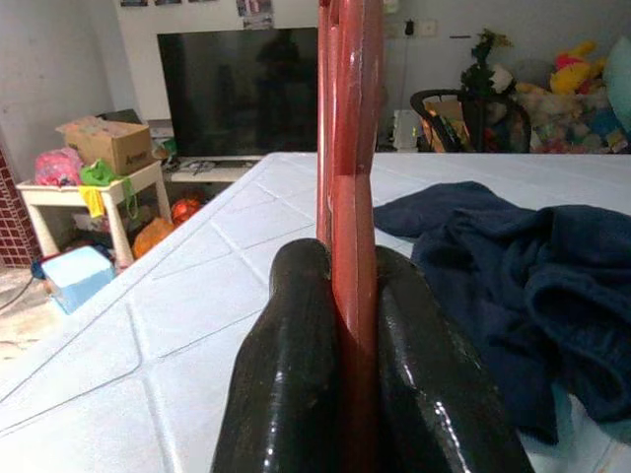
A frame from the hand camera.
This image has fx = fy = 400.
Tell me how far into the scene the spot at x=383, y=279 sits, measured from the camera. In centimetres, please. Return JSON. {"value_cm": 7.5}
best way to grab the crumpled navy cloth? pinch a raised fold
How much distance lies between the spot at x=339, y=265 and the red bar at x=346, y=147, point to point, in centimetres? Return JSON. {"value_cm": 2.6}
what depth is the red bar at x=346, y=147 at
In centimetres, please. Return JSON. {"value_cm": 8.4}
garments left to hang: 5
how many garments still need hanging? 5 garments
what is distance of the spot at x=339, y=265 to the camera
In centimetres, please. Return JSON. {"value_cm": 7.4}
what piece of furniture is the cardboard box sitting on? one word table
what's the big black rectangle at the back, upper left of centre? a flat-screen TV
